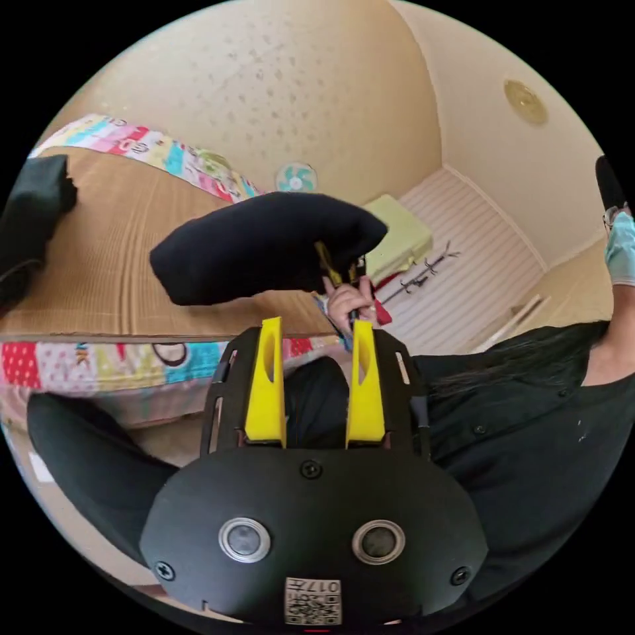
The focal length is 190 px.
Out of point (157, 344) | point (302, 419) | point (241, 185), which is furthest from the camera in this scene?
point (241, 185)

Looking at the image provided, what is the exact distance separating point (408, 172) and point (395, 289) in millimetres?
2138

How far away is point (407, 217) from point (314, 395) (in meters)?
2.982

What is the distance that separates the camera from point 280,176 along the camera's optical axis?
156.0cm

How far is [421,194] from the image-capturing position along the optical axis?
2.707 m

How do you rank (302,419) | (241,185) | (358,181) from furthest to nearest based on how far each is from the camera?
(358,181) > (241,185) > (302,419)

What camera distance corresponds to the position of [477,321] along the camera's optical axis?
2.404 meters

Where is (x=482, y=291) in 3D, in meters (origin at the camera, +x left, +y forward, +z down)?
(-2.624, 2.343, -0.516)

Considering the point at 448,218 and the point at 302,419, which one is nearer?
the point at 302,419

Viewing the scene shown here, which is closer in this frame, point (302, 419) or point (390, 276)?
point (302, 419)

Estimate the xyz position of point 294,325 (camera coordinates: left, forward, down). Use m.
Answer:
(0.099, 0.667, 0.008)

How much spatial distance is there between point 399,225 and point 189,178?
2740 mm

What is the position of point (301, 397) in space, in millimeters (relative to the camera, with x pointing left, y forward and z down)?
(69, 607, 255)

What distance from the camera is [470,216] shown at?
2.322m

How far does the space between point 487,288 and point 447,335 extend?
3.449 ft

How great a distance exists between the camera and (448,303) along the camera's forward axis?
2639 millimetres

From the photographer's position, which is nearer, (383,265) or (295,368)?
(295,368)

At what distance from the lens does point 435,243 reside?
8.724 ft

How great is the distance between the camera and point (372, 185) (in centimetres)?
243.9

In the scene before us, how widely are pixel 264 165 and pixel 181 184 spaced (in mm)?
1365

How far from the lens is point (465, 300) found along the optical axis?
2498 millimetres

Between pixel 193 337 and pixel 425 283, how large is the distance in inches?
127.43

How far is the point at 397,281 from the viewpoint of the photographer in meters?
2.943
